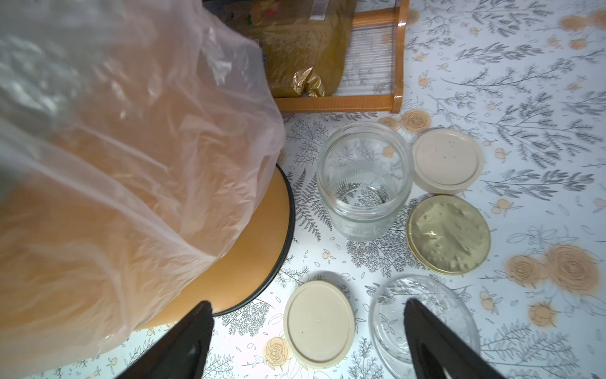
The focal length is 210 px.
Prompt: Can you see if the lid near <318, 313> is left of the fingertips?
[A] No [B] Yes
Response: [A] No

Prompt: The lid near <318, 313>: how far above or below the gripper axis, as the wrist camera sees it?
[A] 13.3cm down [B] 13.3cm up
Response: [A] 13.3cm down

Prompt: From the camera, how far is the lid near <318, 313>?
[A] 23.8cm [B] 41.9cm
Response: [A] 23.8cm

